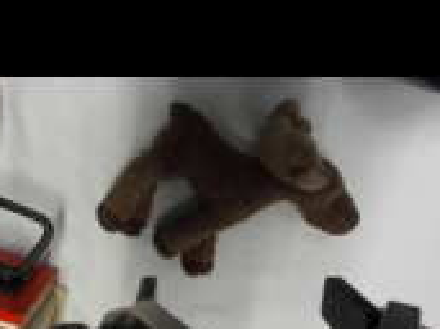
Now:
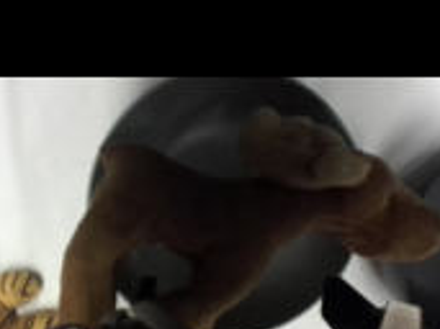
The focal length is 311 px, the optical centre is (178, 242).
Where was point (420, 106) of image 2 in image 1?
out of view
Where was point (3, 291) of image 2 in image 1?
out of view
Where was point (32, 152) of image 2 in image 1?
out of view
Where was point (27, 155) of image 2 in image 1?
out of view
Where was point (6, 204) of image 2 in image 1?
out of view
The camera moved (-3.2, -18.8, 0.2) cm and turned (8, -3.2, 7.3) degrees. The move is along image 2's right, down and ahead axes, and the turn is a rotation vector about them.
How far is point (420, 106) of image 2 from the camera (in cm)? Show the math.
Match in image 1: out of view, so can't triangulate
Depth by eye ≈ 24.0 cm
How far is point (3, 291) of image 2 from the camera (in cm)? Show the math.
Match in image 1: out of view, so can't triangulate
Depth by eye ≈ 25.0 cm
